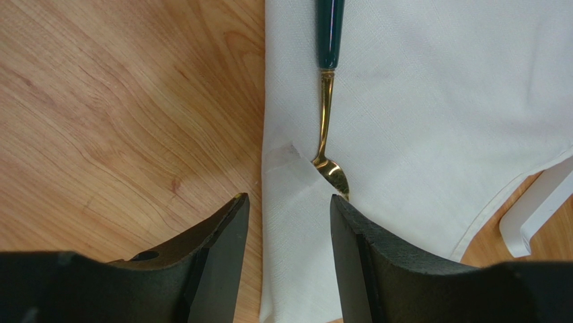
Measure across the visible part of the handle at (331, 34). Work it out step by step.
Physical size ≈ 1.3 cm
Edges: (317, 34), (340, 34)
Apparent size = 340 − 317 = 23 px
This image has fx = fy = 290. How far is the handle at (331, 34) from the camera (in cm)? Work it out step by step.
Depth = focal length × physical size / apparent size = 290 × 1.3 / 23 = 16.4 cm
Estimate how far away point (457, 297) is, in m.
0.042
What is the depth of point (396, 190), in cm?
22.1
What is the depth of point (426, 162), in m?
0.222
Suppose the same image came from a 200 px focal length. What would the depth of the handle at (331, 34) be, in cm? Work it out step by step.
Depth = focal length × physical size / apparent size = 200 × 1.3 / 23 = 11.3 cm
